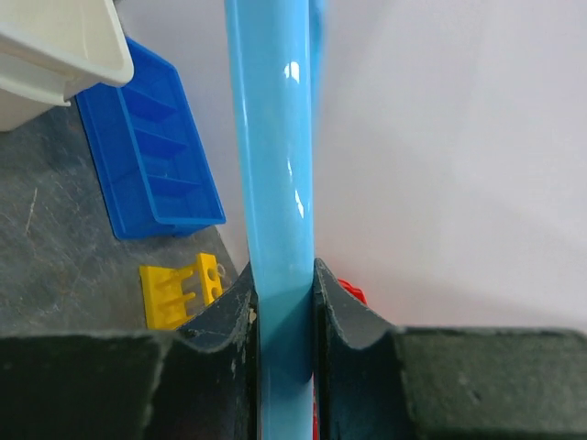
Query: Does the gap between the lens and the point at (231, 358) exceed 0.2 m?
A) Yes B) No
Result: B)
